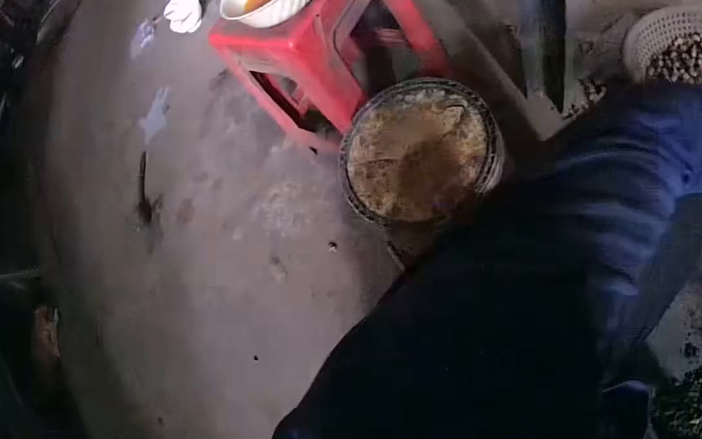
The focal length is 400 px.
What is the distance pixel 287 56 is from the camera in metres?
0.607

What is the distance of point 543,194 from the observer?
7.46 inches

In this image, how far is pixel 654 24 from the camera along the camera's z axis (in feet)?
2.000

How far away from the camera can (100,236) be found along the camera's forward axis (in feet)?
4.843

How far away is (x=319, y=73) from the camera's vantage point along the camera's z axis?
2.123 feet

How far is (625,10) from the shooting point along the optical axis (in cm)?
77.5

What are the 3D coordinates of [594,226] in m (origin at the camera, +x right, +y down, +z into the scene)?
(0.129, 0.007, 0.184)

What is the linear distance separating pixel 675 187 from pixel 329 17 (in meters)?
0.577

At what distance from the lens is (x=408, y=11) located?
746mm

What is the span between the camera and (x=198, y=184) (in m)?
1.323

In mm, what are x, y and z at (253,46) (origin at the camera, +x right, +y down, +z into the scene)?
(-183, -291, 633)

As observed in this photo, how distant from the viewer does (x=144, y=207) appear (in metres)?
1.435

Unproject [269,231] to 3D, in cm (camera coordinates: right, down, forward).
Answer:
(-23.6, 3.9, 112.7)

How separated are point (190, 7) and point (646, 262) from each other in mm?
2048
